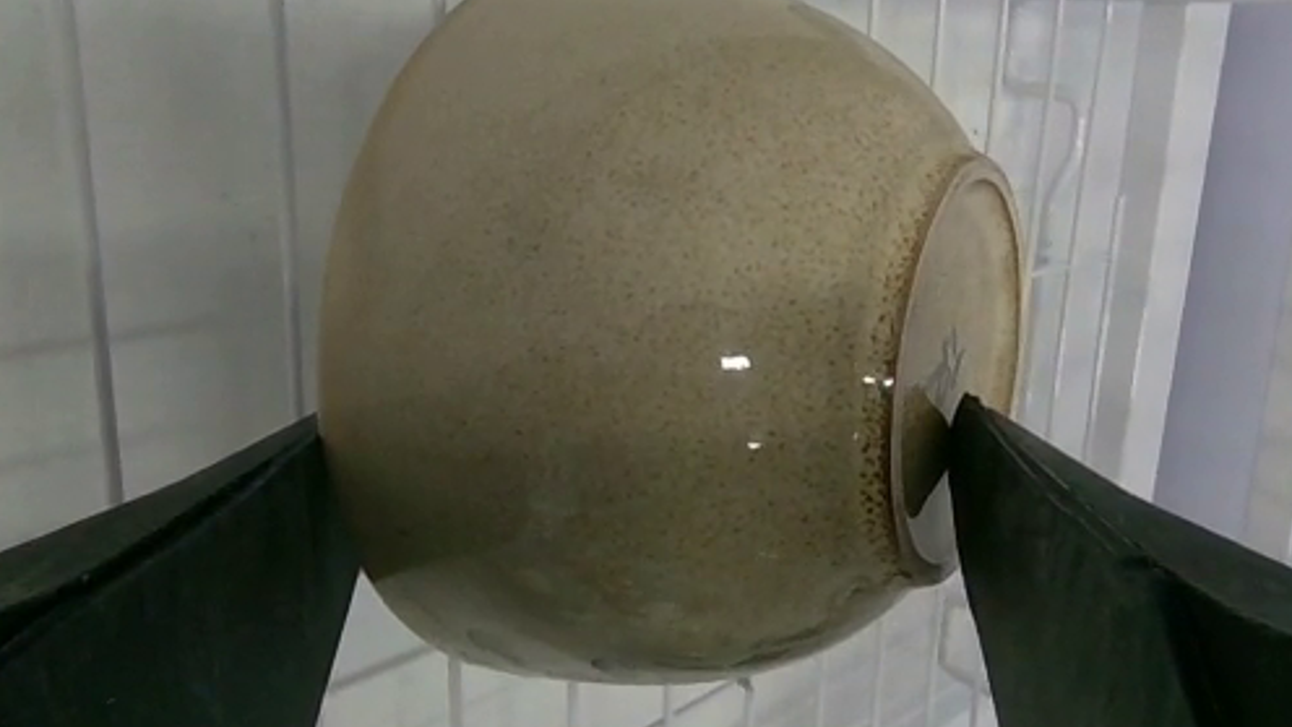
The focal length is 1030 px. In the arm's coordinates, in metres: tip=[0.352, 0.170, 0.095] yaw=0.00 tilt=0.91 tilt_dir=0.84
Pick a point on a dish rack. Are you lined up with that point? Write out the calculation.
Dish rack: at (121, 61)
Where the gripper would land if lowered straight down: (658, 430)
Error right in the picture ≈ -0.047 m
Error up in the picture ≈ 0.052 m
Picture right, in the arm's axes = (cos(yaw), sin(yaw)) = (cos(0.00), sin(0.00)) = (1.000, 0.000)
Picture up, in the arm's axes = (-sin(yaw), cos(yaw)) = (0.000, 1.000)
Move = error right * picture right + error up * picture up = -0.047 * (1.000, 0.000) + 0.052 * (0.000, 1.000) = (-0.047, 0.052) m
Target = tip + move = (0.352, 0.170) + (-0.047, 0.052) = (0.305, 0.222) m
Length of the move = sqrt((-0.047)^2 + 0.052^2) = 0.070 m
Lined up (within 0.02 m)? 0.070 >= 0.02, so no
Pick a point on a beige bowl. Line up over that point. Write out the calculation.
Beige bowl: at (636, 386)
Where the gripper would land if lowered straight down: (658, 430)
Error right in the picture ≈ -0.022 m
Error up in the picture ≈ 0.018 m
Picture right, in the arm's axes = (cos(yaw), sin(yaw)) = (cos(0.00), sin(0.00)) = (1.000, 0.000)
Picture up, in the arm's axes = (-sin(yaw), cos(yaw)) = (0.000, 1.000)
Move = error right * picture right + error up * picture up = -0.022 * (1.000, 0.000) + 0.018 * (0.000, 1.000) = (-0.022, 0.018) m
Target = tip + move = (0.352, 0.170) + (-0.022, 0.018) = (0.330, 0.188) m
Length of the move = sqrt((-0.022)^2 + 0.018^2) = 0.028 m
Lined up before the move (within 0.02 m)? 0.028 >= 0.02, so no
